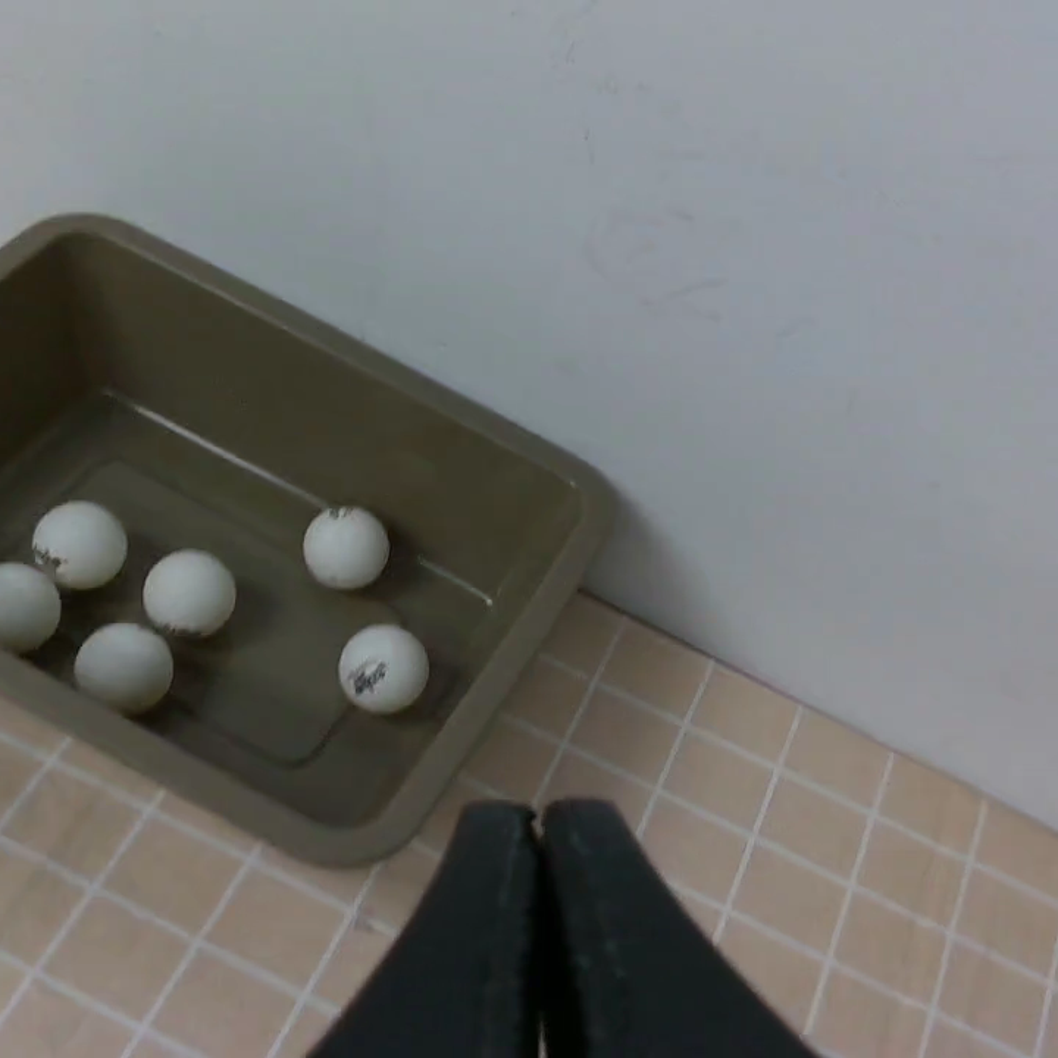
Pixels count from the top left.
the ball at (382,659) aperture needed (cm) = 3.9
sensor-to-ball at (382,659) distance (cm) = 57.9
